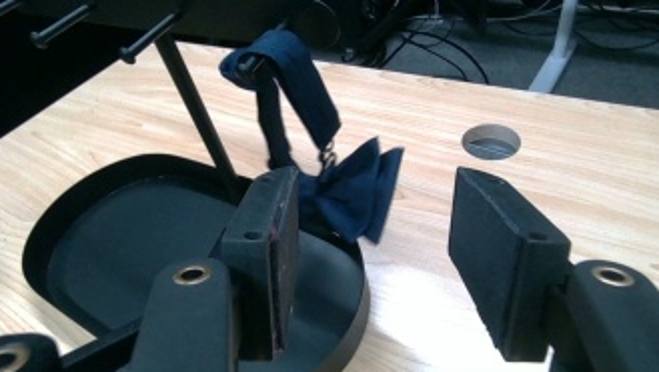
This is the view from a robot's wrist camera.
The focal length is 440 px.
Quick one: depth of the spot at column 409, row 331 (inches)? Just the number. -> 10.7
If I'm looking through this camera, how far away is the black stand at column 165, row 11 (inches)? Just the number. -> 9.2
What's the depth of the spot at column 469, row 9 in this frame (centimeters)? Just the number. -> 154.4
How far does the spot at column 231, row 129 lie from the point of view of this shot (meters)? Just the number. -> 0.470
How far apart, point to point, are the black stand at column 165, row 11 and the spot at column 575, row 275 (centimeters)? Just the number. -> 23.5
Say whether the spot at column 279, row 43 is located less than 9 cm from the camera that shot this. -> no
